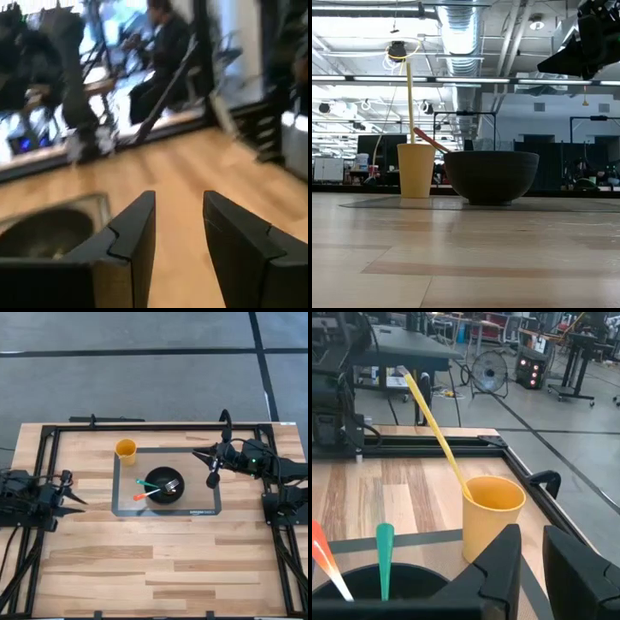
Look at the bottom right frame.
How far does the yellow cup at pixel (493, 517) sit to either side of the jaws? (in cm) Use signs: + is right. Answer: -2.1
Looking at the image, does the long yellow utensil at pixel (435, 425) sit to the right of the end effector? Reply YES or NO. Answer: NO
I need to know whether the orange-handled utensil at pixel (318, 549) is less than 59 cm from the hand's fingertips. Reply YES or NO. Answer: YES
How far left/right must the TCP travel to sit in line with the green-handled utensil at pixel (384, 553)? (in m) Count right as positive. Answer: -0.124
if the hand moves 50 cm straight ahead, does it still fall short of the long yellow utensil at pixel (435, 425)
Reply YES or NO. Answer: NO
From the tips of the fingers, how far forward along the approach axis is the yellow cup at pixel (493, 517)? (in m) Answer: 0.226
